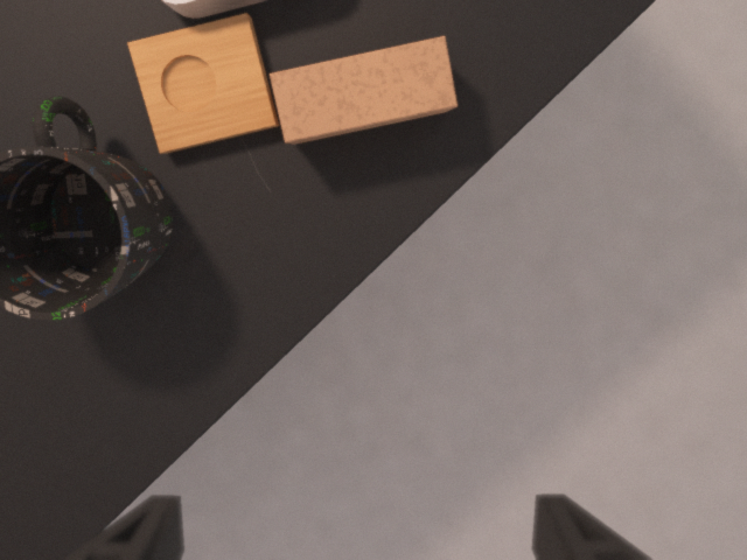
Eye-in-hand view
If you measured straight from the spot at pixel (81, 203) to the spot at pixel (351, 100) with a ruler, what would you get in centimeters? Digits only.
20.3
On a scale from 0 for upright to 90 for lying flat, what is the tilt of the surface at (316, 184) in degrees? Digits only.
90
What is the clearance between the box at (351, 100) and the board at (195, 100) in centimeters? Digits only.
0.8
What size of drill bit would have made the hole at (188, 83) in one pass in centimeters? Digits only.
3.6
